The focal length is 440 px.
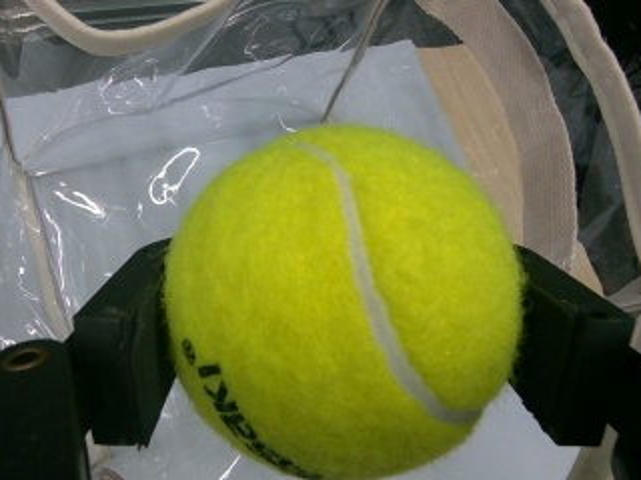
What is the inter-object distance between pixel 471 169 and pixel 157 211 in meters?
0.280

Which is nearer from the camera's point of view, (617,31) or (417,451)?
(417,451)

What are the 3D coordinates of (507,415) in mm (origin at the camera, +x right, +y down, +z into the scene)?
(139, 130, 332)

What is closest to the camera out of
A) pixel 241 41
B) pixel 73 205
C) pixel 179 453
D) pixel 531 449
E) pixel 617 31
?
pixel 179 453

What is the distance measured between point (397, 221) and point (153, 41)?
0.116 m

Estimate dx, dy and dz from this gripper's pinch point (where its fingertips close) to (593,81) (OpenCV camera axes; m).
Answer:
(0.096, -0.064, 0.049)

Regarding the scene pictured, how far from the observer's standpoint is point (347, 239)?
0.062 metres

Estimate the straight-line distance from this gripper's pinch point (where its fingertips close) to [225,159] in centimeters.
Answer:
24.8

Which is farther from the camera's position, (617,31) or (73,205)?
(617,31)

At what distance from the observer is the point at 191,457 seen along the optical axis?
27.1 cm

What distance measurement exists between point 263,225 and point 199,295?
1.5cm

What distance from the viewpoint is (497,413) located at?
33.0 centimetres

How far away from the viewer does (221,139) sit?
1.119 ft

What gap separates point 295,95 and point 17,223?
23.1 cm

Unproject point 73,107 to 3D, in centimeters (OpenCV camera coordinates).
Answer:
(-18.4, -9.9, 31.1)

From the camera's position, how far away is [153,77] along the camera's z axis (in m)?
0.328

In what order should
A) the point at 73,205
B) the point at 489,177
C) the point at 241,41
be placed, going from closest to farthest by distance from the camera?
the point at 73,205, the point at 241,41, the point at 489,177

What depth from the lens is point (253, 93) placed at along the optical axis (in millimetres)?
354

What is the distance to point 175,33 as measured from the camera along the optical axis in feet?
0.462

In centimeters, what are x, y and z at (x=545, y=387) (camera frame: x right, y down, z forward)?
(4.0, 2.6, 8.0)

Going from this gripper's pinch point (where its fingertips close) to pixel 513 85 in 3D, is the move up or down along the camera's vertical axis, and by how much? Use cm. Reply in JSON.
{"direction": "up", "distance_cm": 7.9}

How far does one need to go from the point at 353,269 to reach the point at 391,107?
1.173 feet

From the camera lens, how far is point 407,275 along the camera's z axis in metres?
0.061

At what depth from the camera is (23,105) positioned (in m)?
0.304

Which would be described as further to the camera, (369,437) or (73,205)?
(73,205)

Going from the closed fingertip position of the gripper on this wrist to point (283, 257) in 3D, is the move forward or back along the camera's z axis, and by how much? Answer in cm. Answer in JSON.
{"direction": "back", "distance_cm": 5.1}

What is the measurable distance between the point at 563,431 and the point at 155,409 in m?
0.071
